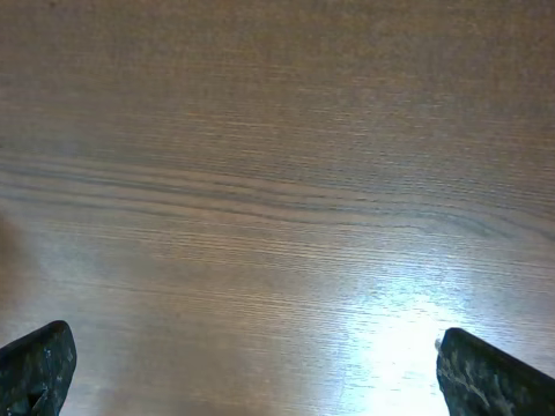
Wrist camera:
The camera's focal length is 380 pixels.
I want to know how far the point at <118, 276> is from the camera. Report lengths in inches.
Roughly 12in

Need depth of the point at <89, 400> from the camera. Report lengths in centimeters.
Roughly 34cm

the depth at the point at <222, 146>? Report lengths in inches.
Roughly 10in

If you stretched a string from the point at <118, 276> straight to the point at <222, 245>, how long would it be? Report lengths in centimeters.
Roughly 9cm

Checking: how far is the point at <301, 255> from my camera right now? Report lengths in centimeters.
Roughly 29cm

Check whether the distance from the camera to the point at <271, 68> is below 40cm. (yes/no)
Yes

